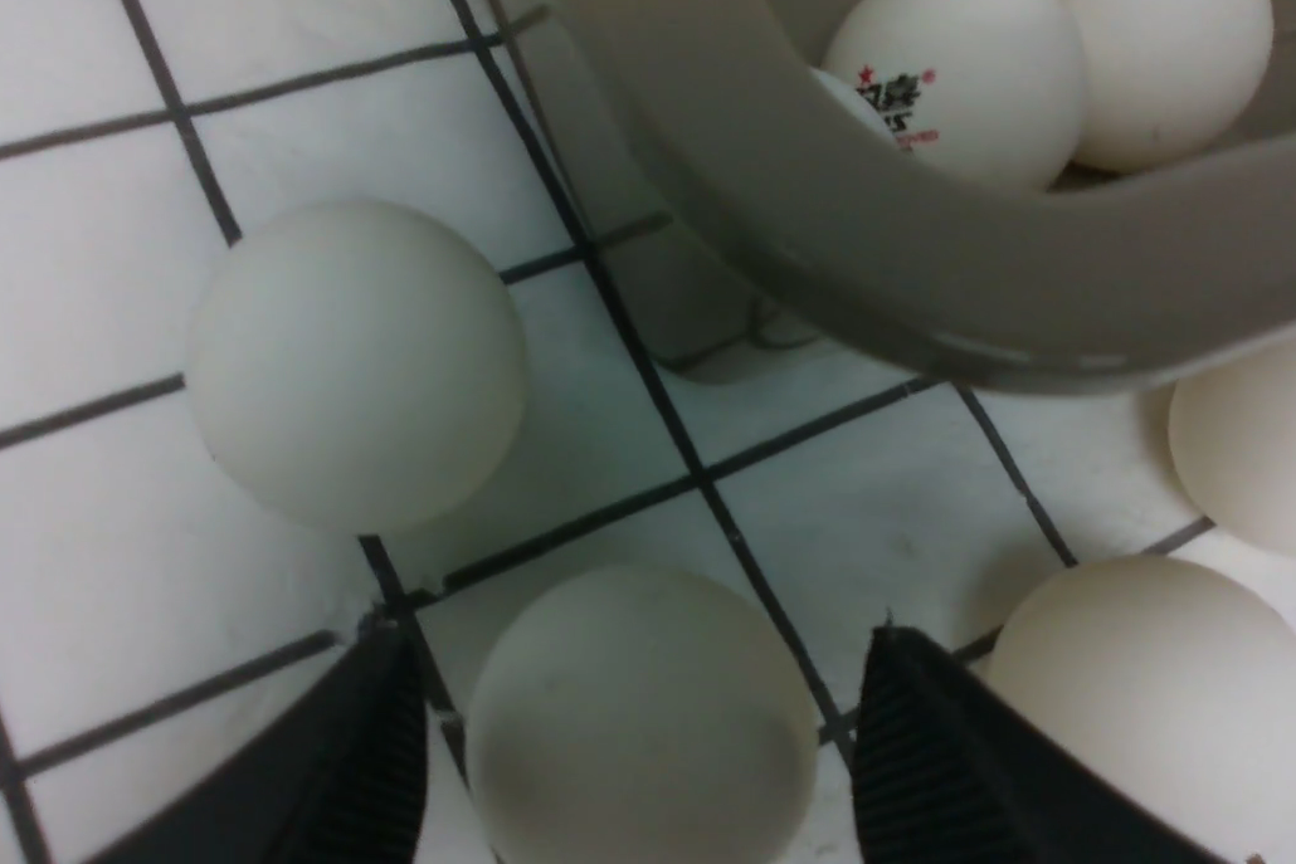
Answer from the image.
The plain ball located at (357, 356) width?
A) 39mm
B) 75mm
Answer:
A
